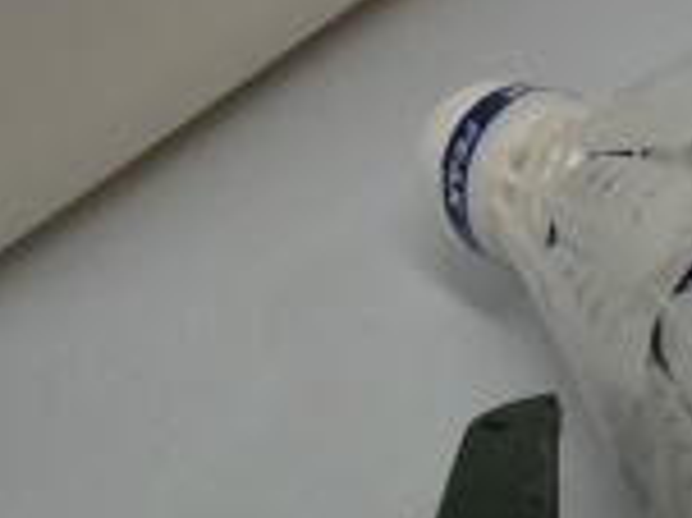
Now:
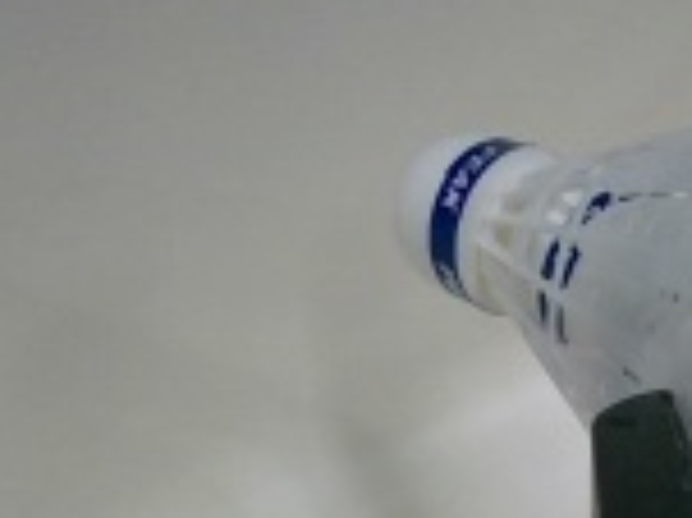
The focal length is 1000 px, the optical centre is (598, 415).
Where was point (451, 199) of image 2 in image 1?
moved
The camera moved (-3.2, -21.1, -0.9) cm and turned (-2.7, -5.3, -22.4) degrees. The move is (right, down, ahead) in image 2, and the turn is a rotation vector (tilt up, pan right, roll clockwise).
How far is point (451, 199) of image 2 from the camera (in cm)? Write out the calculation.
In image 1: it moved, so can't triangulate
Depth by eye ≈ 14.2 cm
